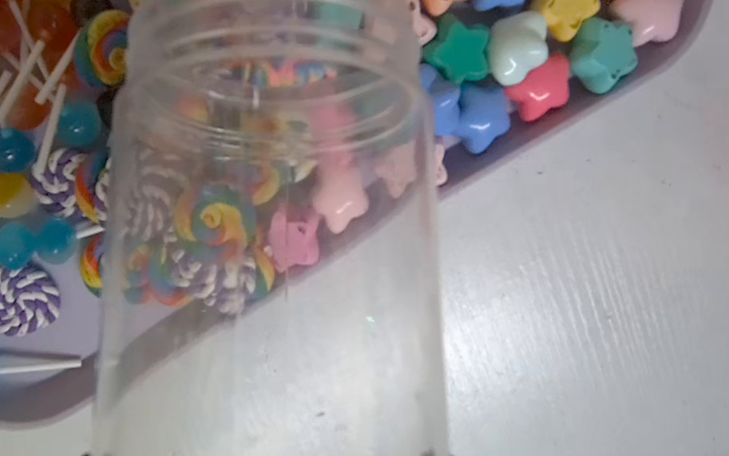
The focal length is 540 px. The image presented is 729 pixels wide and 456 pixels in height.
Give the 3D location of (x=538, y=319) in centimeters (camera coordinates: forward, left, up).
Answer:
(23.4, -6.6, -3.3)

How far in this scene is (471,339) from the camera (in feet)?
0.75

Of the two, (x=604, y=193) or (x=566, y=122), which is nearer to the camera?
(x=566, y=122)

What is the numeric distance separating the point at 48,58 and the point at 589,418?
0.25 m

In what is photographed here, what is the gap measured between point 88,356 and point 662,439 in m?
0.24

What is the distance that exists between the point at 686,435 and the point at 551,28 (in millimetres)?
176

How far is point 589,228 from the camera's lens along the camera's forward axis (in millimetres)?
231

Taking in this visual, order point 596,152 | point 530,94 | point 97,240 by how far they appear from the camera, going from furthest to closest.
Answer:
1. point 596,152
2. point 530,94
3. point 97,240

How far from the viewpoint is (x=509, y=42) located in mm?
186

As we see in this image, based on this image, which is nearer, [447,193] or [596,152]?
[447,193]

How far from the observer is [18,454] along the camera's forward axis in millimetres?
191

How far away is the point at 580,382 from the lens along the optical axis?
0.803 feet

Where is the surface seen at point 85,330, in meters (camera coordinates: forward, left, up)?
(0.186, 0.103, -0.035)

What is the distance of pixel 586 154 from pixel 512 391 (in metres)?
0.09

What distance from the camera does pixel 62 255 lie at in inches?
6.79

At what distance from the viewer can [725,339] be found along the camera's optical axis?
258mm

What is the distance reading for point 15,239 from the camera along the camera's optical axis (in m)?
0.17
